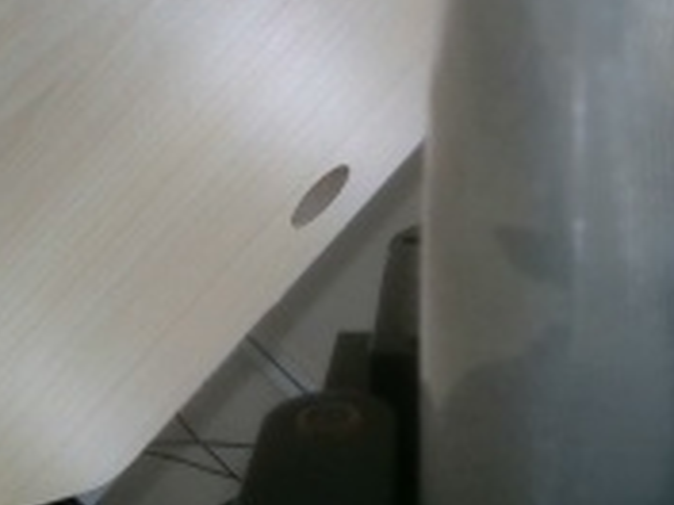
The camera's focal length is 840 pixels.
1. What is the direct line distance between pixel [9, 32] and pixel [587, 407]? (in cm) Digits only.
21.6
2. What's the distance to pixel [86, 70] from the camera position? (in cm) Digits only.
27.4
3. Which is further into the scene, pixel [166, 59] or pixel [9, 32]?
pixel [166, 59]
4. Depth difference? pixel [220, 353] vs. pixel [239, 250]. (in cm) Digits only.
12.6
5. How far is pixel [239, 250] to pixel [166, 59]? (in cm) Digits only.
20.2
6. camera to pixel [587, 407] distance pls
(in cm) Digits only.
6.7
